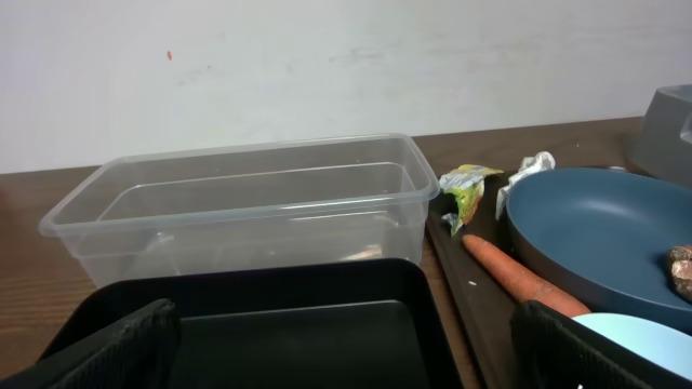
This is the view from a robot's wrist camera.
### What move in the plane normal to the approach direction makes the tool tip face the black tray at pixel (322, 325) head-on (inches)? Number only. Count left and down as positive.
(0.8, 5.9)

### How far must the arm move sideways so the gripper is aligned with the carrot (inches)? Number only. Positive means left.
-5.7

